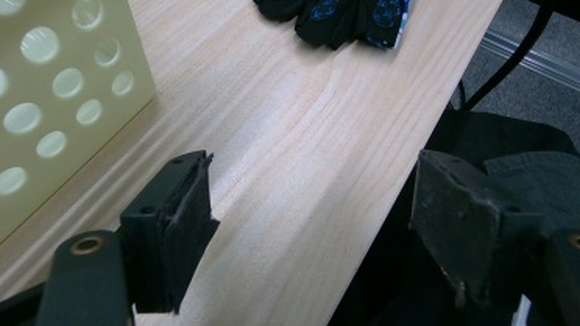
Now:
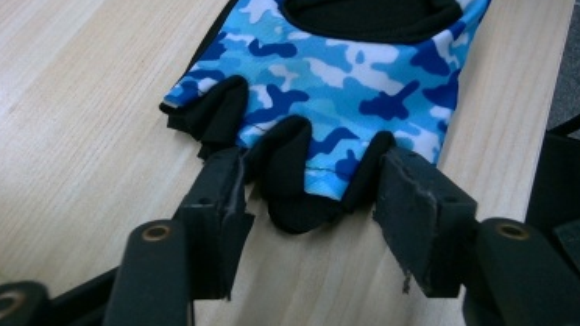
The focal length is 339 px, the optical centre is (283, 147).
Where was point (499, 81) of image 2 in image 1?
[455, 11]
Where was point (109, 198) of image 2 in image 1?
[178, 25]
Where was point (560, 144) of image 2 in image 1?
[499, 116]
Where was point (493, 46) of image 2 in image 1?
out of view
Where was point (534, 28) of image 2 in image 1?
out of view
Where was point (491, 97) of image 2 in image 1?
[448, 18]
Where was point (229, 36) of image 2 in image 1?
out of view
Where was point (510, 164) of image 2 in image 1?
[454, 53]
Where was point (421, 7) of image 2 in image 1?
out of view
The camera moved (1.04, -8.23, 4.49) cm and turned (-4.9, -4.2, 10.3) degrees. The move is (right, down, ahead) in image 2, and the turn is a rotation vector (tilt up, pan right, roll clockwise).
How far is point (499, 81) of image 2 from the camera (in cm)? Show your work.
In image 1: (455, 11)
Lens distortion: small
With the camera's turn undone = (455, 11) rotated by (4.9, 4.2, -10.3) degrees = (463, -64)
Disparity in y = -64 - 81 = -145 px
Pixels from centre = -64 - 147 = -211 px
Depth = (focal length * move down - pixels from centre * move ahead) / disparity = (339 * (-8.23) - (-211) * 4.49) / (-145) = (-2789.97 - (-947.39)) / (-145) = -1842.58 / (-145) = 12.7 cm
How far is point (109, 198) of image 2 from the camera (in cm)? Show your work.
In image 1: (178, 25)
Lens distortion: small
With the camera's turn undone = (178, 25) rotated by (4.9, 4.2, -10.3) degrees = (179, 14)
Disparity in y = 14 - 198 = -184 px
Pixels from centre = 14 - 147 = -133 px
Depth = (focal length * move down - pixels from centre * move ahead) / disparity = (339 * (-8.23) - (-133) * 4.49) / (-184) = (-2789.97 - (-597.17)) / (-184) = -2192.8 / (-184) = 11.9 cm
